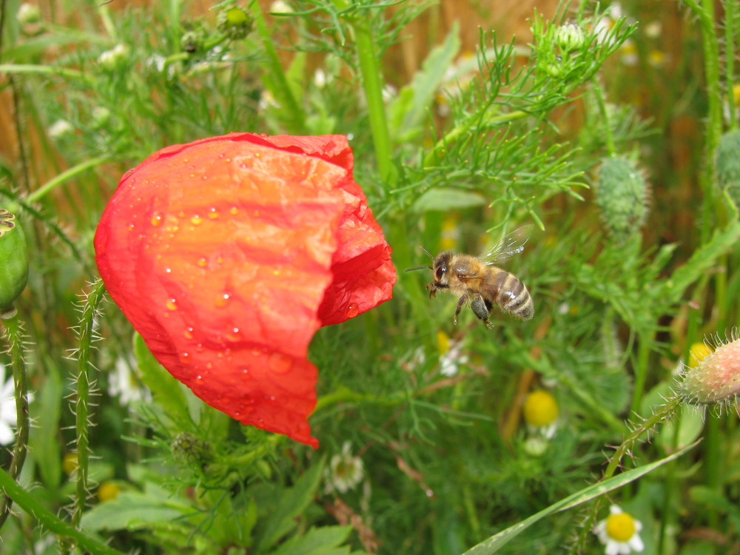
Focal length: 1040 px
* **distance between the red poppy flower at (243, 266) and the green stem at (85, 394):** 1.4 in
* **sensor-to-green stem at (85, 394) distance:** 5.7 in
